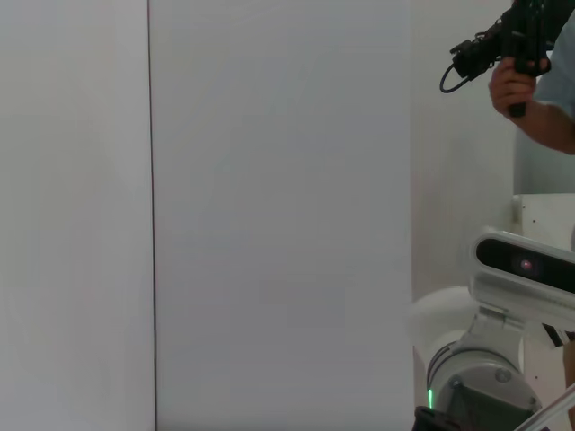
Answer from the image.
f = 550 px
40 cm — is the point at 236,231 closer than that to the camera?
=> No
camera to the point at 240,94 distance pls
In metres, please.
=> Estimated at 0.835 m.
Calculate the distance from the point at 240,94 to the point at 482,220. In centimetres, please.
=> They're about 117.7 cm apart.
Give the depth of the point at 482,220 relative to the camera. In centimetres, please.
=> 175.9 cm from the camera.
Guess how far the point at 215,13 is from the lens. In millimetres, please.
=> The camera is 834 mm from the point at 215,13.
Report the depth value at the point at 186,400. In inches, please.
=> About 33.4 in.
